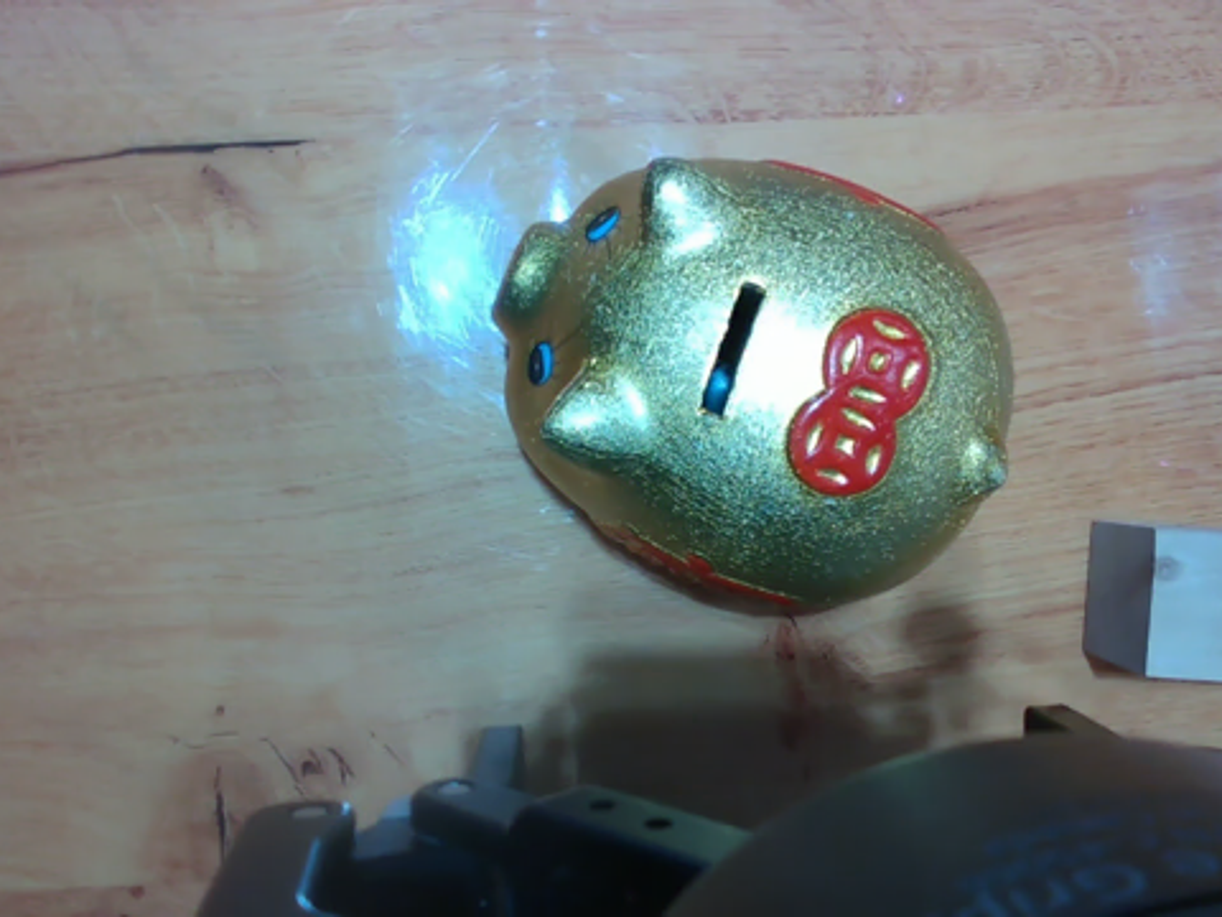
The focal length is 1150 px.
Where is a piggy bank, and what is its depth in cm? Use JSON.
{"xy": [749, 319], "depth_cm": 30.6}
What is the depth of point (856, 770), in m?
0.43
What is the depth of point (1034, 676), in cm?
42.9
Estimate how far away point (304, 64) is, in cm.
42.4
